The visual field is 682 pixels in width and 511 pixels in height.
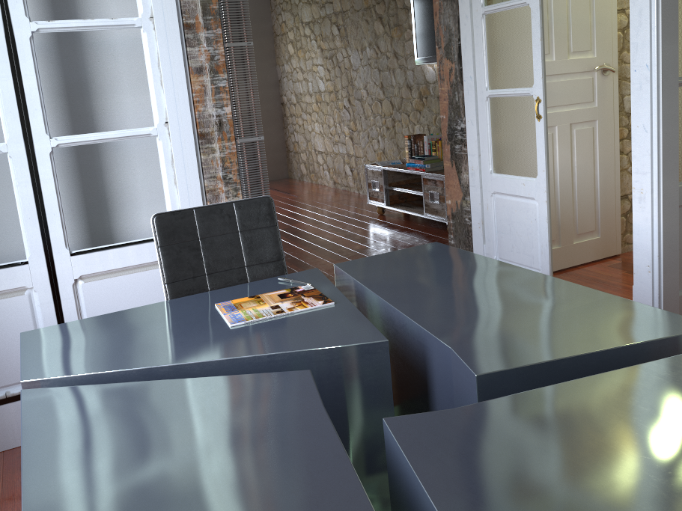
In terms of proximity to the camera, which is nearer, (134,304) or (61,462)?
(61,462)

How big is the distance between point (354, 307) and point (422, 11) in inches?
178

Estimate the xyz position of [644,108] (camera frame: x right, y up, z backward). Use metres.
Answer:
(1.22, 0.59, -2.60)

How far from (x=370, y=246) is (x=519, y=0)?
2.55m

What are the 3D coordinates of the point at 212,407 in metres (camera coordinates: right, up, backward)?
(-0.26, -0.31, -1.38)

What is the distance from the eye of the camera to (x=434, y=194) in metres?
5.45

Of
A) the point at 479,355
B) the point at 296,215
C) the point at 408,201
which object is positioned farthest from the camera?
the point at 296,215

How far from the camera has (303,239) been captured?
5798 mm

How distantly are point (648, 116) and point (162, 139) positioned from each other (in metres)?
1.96

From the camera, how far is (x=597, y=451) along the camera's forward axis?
1089 mm

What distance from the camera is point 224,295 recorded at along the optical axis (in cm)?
212

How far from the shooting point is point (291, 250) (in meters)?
5.44

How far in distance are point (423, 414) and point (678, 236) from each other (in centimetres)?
198

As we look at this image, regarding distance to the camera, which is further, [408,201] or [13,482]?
[408,201]

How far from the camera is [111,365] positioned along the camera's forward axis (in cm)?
165

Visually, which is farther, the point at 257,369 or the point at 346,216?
the point at 346,216

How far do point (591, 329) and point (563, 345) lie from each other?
0.39 feet

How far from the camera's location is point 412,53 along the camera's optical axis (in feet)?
20.6

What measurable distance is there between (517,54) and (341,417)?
2272mm

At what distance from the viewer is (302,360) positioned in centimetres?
163

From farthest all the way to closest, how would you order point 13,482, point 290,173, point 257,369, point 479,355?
point 290,173 > point 13,482 > point 257,369 > point 479,355

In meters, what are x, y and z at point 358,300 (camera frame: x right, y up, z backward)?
(0.06, -0.14, -2.15)

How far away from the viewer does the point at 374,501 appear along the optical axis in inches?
68.3
